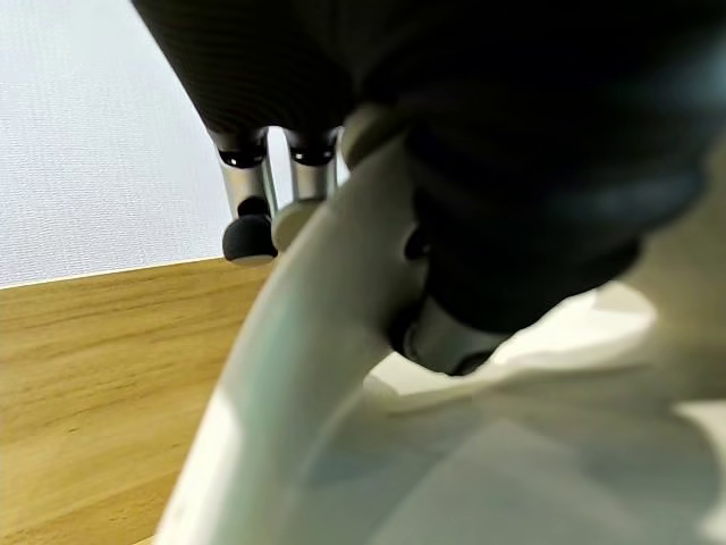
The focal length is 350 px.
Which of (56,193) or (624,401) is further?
(56,193)

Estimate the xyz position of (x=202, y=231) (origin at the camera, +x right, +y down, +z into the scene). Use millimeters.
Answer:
(-62, -22, 127)

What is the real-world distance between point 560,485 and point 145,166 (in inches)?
6.06

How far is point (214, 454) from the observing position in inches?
2.60

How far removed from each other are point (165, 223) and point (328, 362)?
3.51 inches

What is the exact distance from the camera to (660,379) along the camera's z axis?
0.296ft

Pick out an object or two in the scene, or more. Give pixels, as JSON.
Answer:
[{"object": "wooden shelf", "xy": [102, 362]}]

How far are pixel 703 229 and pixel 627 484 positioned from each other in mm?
56

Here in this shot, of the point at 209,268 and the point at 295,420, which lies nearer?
the point at 295,420

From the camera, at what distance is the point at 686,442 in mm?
84

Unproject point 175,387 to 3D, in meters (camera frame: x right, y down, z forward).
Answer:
(-0.061, 0.029, 0.108)

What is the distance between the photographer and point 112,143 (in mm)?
118

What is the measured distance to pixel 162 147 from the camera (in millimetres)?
126

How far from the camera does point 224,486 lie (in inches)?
2.58

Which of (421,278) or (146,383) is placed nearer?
(421,278)

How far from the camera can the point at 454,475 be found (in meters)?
0.08

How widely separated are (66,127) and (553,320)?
0.17 m

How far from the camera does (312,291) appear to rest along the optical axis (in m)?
0.06
